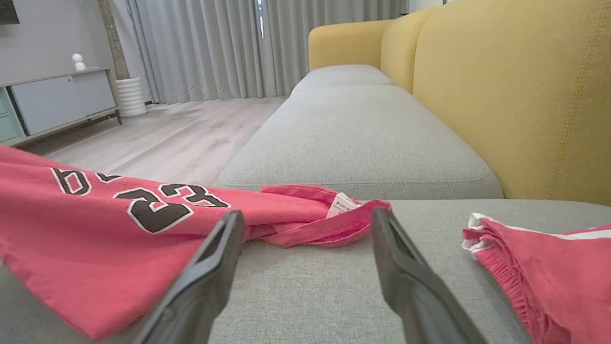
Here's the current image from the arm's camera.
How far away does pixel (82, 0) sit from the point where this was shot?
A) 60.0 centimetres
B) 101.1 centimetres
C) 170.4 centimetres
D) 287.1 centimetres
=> D) 287.1 centimetres
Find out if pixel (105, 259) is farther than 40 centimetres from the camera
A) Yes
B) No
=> B) No
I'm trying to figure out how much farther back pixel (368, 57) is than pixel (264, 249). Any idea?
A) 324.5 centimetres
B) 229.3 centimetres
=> B) 229.3 centimetres
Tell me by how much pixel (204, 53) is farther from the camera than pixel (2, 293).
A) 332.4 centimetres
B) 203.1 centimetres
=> A) 332.4 centimetres
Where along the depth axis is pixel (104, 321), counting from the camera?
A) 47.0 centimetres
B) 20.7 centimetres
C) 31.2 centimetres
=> B) 20.7 centimetres
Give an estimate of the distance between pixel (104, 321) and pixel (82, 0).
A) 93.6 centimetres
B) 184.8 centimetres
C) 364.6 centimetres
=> C) 364.6 centimetres
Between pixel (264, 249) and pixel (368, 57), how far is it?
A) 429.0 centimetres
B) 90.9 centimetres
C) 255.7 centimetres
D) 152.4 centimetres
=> C) 255.7 centimetres
